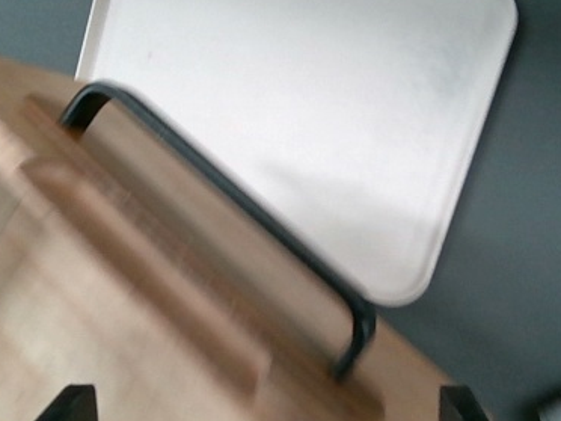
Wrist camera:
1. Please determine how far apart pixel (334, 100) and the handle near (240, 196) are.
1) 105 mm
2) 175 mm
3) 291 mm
3
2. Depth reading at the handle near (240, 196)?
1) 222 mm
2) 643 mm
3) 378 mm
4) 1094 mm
1
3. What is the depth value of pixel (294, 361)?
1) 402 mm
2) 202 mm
2
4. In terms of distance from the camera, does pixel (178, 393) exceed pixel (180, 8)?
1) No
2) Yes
1
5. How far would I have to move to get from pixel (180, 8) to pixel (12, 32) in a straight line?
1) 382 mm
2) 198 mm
2
